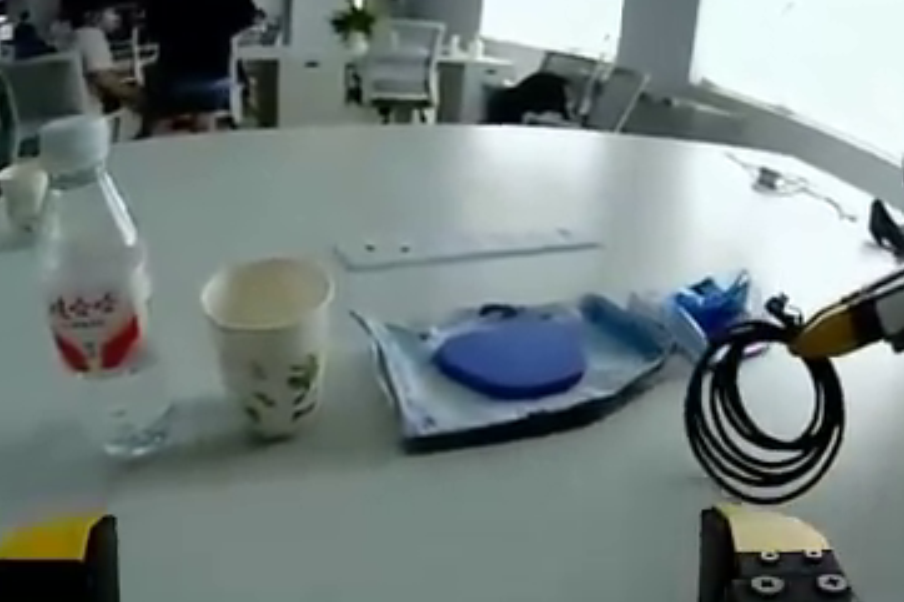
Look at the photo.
### If a plate must go to the right of both the white strip and the paper cup in the image, which one must it go beside, the white strip or the paper cup?
(A) the white strip
(B) the paper cup
A

### Trading the positions of the white strip and the blue packet located at 705,303, which of them, the white strip or the blue packet located at 705,303, moves to the right?
(A) the blue packet
(B) the white strip
B

### A pointer held at the paper cup should indicate the blue packet located at 705,303. Which way in the image does it aim horizontally, left or right?
(A) left
(B) right
B

### If a sensor reports each object's distance from the lens in meters, which reading would be lower, the paper cup or the white strip?
(A) the white strip
(B) the paper cup
B

### Suppose the lens is sharp at the distance of the blue packet located at 705,303. Is the paper cup blurry from being behind the focus or in front of the focus?
(A) behind the focus
(B) in front of the focus
B

